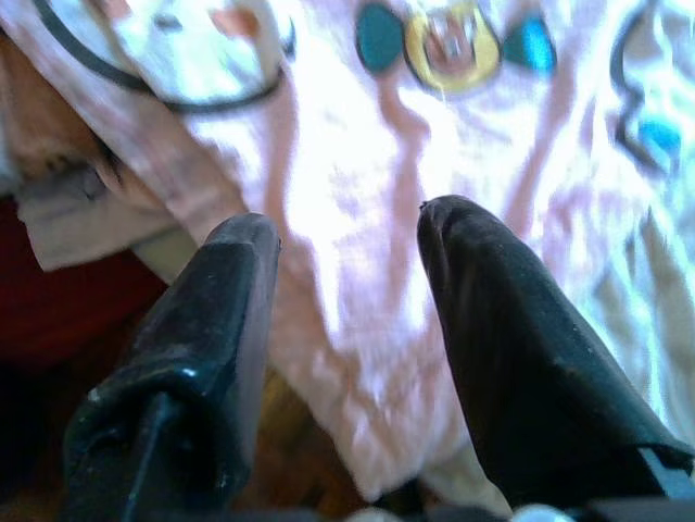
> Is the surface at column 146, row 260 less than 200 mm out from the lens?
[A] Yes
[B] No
[B]
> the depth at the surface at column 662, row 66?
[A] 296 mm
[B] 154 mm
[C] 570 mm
[A]
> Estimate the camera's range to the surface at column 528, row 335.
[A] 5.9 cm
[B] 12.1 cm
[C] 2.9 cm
[A]
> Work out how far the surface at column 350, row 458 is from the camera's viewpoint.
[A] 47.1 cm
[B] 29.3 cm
[B]
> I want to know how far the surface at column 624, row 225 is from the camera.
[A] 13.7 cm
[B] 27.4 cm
[B]
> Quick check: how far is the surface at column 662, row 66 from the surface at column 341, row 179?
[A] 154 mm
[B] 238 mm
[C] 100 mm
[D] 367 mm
[B]
